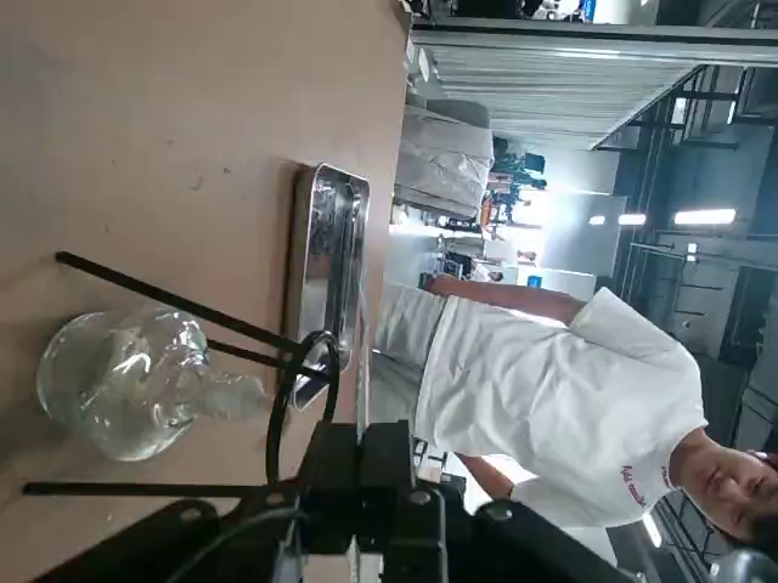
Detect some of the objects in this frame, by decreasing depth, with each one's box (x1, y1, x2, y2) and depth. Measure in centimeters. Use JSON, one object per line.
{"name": "silver metal tray", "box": [284, 164, 370, 408], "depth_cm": 56.4}
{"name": "clear glass flask", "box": [38, 306, 271, 460], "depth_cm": 21.7}

